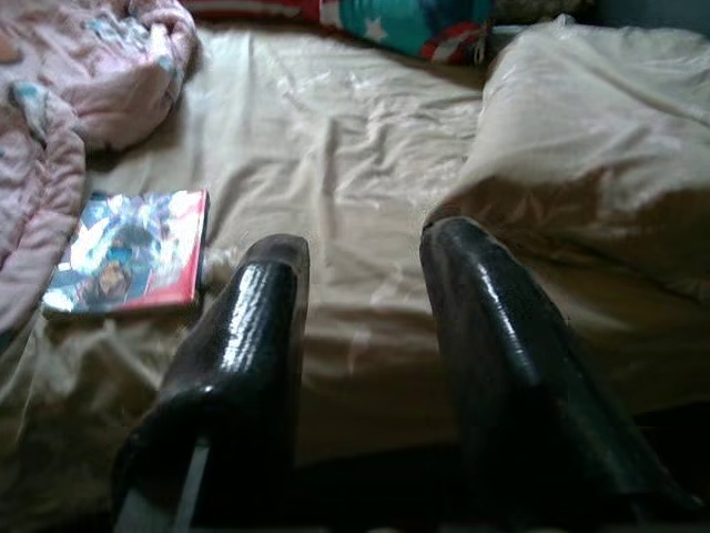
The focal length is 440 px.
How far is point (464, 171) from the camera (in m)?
0.60
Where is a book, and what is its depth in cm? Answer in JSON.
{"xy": [134, 253], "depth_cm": 53.5}
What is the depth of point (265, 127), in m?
0.80
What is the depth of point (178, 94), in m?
0.82
